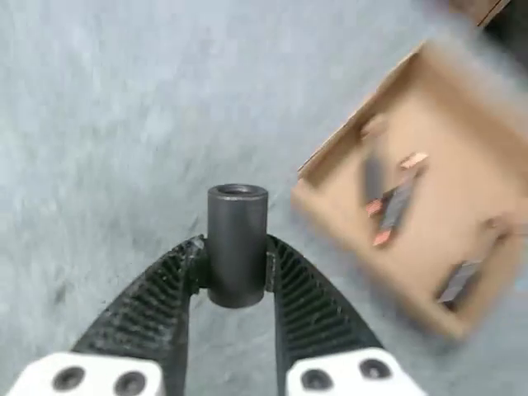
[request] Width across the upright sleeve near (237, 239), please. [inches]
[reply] 0.8 in
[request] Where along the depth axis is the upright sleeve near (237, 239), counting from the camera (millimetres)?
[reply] 120 mm
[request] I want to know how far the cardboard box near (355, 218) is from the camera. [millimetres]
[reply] 292 mm
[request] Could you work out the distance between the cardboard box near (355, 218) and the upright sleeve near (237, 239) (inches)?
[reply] 7.5 in
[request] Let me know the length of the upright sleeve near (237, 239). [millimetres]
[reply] 42 mm
